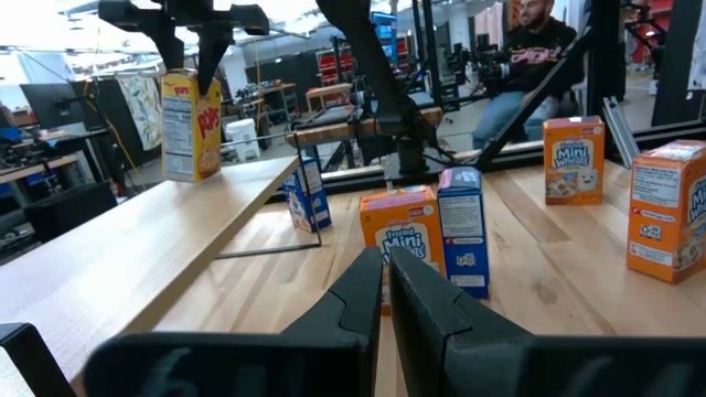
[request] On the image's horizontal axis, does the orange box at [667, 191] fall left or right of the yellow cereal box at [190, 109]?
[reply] Right.
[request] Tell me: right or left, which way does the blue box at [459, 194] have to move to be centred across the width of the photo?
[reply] Left.
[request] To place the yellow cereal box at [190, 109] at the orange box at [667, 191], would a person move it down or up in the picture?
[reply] Down.
